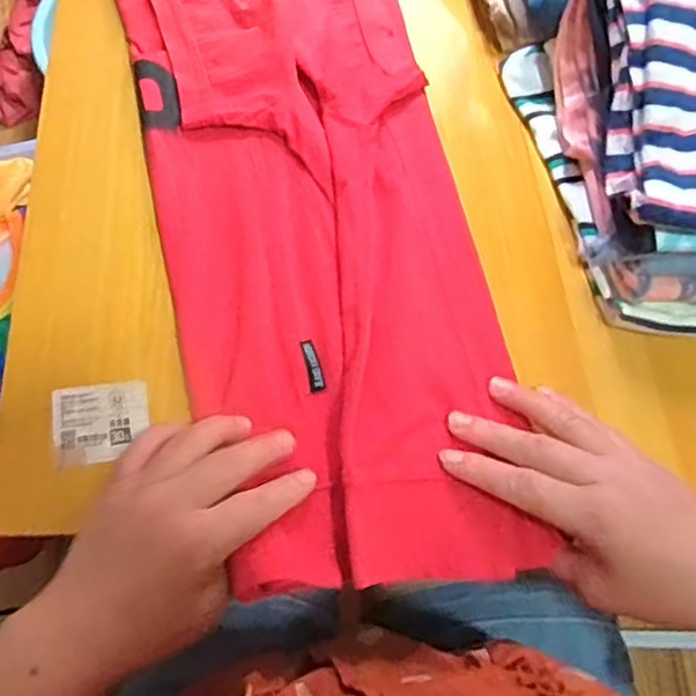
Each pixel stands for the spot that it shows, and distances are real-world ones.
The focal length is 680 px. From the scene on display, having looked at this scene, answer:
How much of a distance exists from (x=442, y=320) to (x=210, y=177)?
0.630 ft

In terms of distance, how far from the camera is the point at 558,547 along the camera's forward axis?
0.423 m

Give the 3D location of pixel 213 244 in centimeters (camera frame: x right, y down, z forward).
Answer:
(-9.8, -7.6, 46.1)

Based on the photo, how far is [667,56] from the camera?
1.572ft

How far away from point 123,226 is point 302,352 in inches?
6.18

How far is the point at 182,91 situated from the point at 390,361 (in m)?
0.262

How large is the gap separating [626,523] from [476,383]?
111 millimetres

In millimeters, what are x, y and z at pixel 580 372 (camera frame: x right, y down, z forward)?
(148, 11, 486)

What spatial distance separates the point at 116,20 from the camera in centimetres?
51.3

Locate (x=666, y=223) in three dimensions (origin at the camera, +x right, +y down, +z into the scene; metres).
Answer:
(0.196, -0.084, 0.463)

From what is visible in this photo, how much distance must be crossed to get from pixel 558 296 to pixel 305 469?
0.723 feet

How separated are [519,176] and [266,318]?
0.769 feet

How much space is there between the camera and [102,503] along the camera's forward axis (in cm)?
36.7

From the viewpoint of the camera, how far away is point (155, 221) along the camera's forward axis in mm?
462

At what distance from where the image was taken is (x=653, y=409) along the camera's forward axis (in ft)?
1.636

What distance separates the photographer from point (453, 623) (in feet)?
1.716

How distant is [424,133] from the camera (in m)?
0.524

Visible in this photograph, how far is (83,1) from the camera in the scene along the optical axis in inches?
20.25
